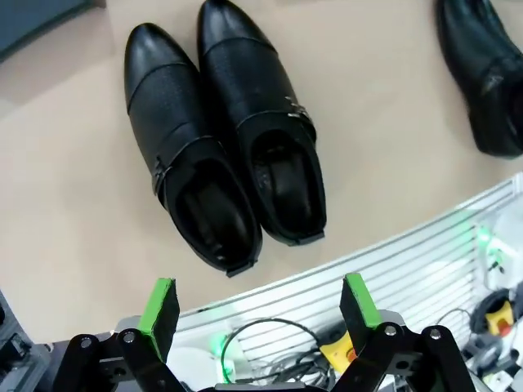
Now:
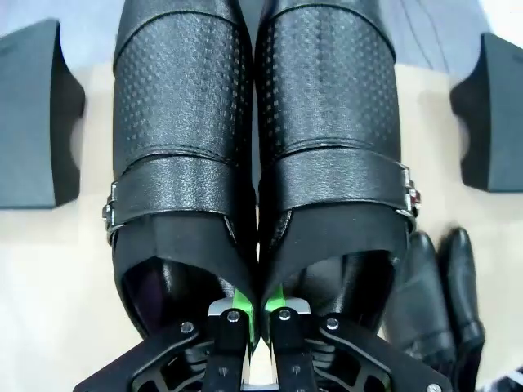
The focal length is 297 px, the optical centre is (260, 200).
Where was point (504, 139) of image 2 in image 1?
out of view
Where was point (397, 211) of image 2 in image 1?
on the gripper
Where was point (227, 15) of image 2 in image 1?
moved
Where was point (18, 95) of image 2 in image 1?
out of view
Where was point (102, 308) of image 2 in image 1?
hidden
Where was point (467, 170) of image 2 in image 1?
out of view
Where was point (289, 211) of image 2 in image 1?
moved
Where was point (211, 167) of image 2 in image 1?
moved
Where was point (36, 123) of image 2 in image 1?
out of view
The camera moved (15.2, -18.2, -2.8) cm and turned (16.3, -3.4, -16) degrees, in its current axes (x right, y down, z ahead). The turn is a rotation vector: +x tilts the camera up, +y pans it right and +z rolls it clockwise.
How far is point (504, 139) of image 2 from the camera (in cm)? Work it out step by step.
Same point in image 1: out of view, so can't triangulate
Depth ≈ 33.5 cm
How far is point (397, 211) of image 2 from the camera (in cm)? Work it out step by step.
Same point in image 1: it moves with the camera, so can't triangulate
Depth ≈ 11.4 cm
